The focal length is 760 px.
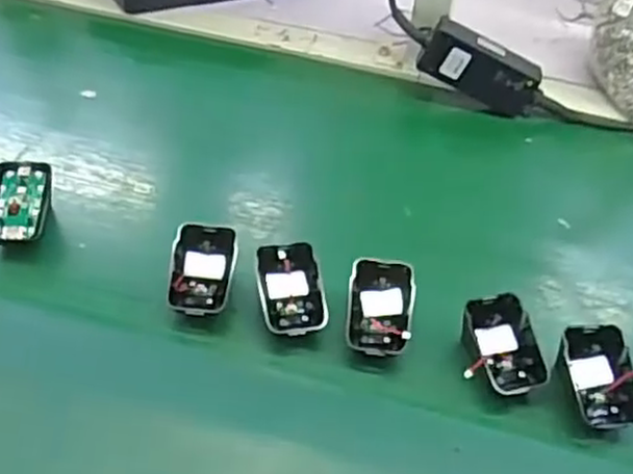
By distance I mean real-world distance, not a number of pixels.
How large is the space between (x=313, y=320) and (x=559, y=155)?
0.395m

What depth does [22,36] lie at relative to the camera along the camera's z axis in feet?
3.005

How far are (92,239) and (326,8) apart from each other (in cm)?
45.0

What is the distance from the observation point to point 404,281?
21.52 inches

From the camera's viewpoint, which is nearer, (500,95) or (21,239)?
(21,239)

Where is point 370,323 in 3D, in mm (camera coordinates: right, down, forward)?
(38, 61, 536)

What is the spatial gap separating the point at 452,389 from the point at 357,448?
0.089 m

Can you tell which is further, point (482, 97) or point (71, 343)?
point (482, 97)

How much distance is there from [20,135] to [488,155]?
464 millimetres

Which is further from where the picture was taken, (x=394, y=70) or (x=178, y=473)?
(x=394, y=70)

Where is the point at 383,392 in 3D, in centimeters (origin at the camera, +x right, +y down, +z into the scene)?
(4.7, 10.9, 53.0)

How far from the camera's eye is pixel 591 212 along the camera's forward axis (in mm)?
807

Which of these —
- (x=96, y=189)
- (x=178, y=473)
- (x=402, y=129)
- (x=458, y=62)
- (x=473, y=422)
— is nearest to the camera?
(x=178, y=473)

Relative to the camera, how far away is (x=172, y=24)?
86.6 centimetres

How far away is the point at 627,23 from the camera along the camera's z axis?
29.83 inches

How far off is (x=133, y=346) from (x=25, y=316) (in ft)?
0.267

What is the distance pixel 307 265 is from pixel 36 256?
0.212 m

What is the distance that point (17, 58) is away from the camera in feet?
3.036

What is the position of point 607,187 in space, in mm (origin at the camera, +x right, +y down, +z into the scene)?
(310, -53, 807)

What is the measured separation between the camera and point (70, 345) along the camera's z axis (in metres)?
0.527

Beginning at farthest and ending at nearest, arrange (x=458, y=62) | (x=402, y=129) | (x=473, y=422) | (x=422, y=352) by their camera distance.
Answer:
1. (x=402, y=129)
2. (x=458, y=62)
3. (x=422, y=352)
4. (x=473, y=422)

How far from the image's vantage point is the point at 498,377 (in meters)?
0.519

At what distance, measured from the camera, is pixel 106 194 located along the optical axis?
0.643m
